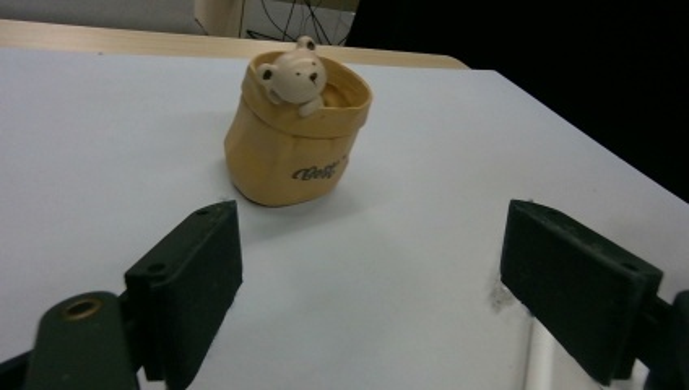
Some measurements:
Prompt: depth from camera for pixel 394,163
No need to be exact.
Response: 32 centimeters.

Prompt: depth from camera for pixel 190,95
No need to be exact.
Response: 30 centimeters.

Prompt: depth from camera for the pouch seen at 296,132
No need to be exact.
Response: 19 centimeters.

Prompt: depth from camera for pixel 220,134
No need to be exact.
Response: 27 centimeters.

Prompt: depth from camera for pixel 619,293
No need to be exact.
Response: 6 centimeters.

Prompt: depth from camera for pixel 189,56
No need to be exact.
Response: 38 centimeters.

